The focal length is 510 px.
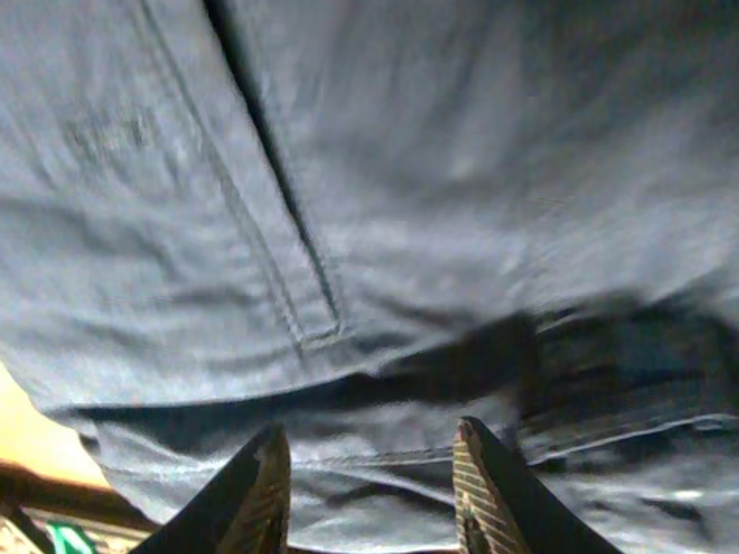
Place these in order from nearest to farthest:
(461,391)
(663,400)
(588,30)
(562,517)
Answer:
(562,517) → (588,30) → (663,400) → (461,391)

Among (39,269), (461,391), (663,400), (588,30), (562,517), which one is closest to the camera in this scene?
(562,517)

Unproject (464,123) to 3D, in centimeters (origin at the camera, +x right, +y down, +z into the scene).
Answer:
(2.1, -3.5, 11.4)

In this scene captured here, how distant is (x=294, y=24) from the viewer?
0.365 feet

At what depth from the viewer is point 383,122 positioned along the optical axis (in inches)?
4.70

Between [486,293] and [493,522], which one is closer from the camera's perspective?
[493,522]

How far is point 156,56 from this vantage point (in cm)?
12.2

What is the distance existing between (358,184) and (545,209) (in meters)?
0.046

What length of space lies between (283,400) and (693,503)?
0.121m

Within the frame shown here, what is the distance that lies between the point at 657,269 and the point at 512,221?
0.036 m

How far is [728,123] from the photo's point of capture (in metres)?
0.101

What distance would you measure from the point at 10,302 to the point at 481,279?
168 millimetres

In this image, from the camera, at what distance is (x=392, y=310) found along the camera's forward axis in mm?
146

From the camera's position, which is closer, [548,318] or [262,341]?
[548,318]

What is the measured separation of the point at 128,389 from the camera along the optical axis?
18.9cm

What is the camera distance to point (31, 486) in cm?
35.1

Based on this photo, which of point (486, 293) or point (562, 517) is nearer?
point (562, 517)

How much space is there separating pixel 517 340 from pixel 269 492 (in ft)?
0.272

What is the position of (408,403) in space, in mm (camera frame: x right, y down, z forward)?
(12, 40, 158)

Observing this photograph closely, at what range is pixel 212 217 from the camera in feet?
0.474

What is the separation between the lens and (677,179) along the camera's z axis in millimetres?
108

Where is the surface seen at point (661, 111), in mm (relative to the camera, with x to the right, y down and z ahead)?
(60, -34, 103)

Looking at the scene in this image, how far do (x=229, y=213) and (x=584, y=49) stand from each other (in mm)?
97
